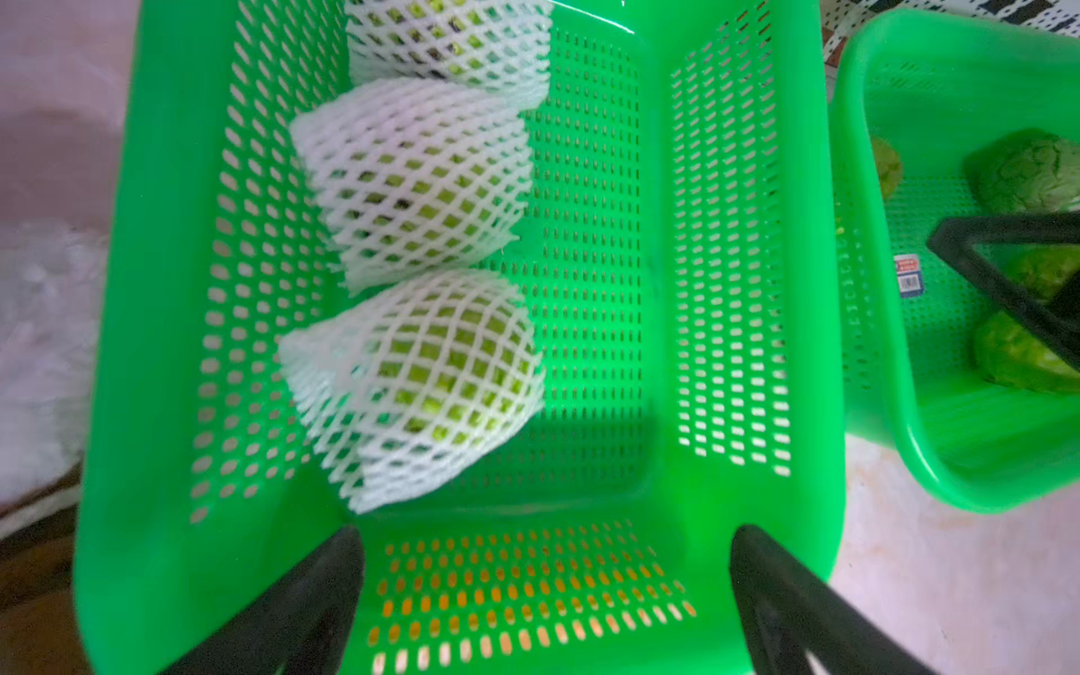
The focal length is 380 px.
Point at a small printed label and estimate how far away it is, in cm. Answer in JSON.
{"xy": [909, 268], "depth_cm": 33.2}
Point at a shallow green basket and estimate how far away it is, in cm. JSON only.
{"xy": [557, 563], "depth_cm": 18.8}
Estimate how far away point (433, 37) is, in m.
0.166
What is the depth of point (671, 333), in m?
0.254
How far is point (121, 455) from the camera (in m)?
0.098
